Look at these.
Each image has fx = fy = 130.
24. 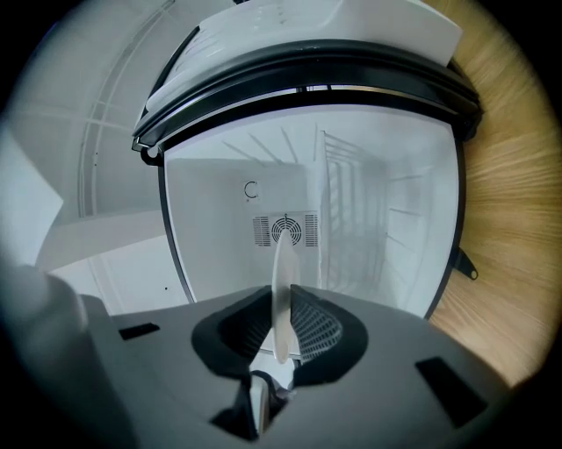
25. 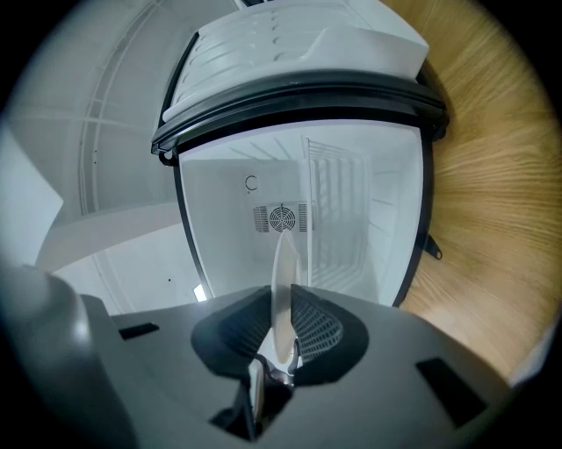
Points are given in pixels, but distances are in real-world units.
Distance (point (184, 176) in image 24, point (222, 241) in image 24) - 0.162 m
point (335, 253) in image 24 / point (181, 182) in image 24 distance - 0.377 m
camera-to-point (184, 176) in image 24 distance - 0.192 m
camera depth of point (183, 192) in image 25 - 0.222 m
